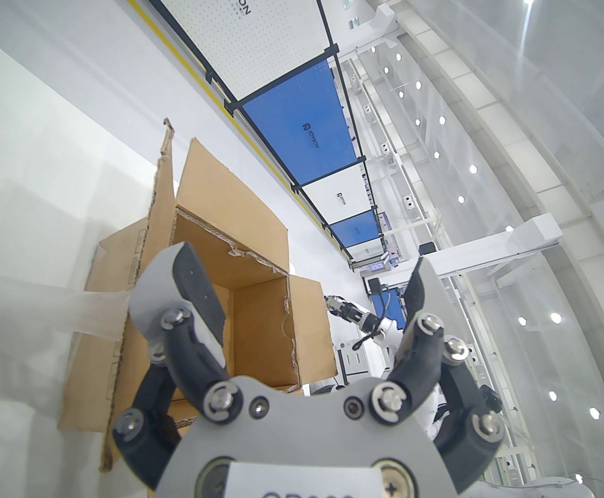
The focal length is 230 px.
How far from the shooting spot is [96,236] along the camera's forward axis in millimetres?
320

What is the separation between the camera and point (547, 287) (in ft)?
19.76

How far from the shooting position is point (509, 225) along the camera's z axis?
659.1cm

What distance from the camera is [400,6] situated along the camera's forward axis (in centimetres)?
759.9

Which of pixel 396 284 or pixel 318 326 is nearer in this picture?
pixel 318 326

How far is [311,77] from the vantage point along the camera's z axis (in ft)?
6.79

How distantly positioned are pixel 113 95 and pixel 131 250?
133.9 cm

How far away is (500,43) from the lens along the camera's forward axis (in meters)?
5.48

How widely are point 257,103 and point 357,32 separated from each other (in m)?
7.93

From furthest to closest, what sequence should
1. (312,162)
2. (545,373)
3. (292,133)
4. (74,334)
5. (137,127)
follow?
1. (545,373)
2. (312,162)
3. (292,133)
4. (137,127)
5. (74,334)

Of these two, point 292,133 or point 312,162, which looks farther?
point 312,162

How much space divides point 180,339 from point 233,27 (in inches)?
94.78

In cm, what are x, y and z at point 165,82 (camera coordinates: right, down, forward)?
(-96.5, -112.6, 144.3)

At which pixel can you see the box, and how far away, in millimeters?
(264, 326), 494 millimeters

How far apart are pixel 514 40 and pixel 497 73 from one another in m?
0.97

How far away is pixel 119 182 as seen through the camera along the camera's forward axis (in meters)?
0.37

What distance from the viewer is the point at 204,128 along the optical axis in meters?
1.74

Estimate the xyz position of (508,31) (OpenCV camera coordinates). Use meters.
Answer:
(5.312, -5.795, 5.112)
